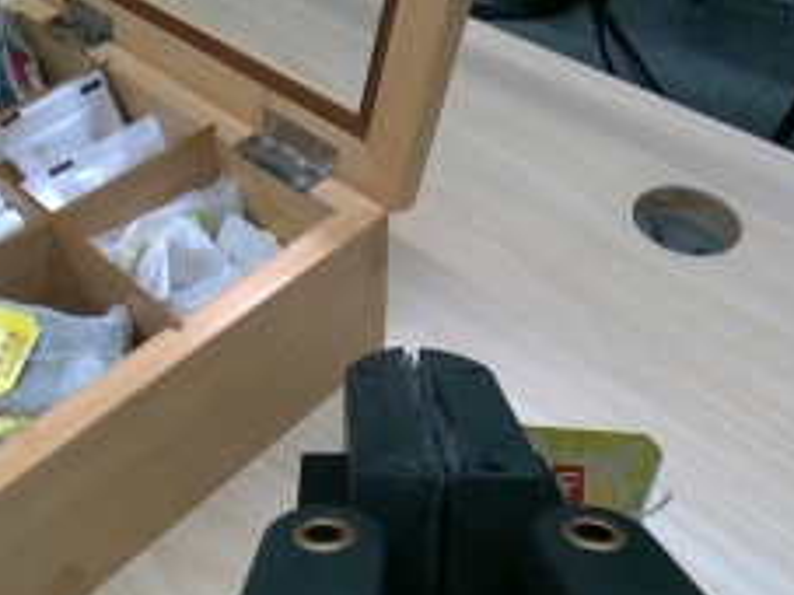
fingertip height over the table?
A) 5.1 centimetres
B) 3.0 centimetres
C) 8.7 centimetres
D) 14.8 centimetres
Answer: D)
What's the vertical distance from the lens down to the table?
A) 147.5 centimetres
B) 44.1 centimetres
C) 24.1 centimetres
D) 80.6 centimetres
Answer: C)
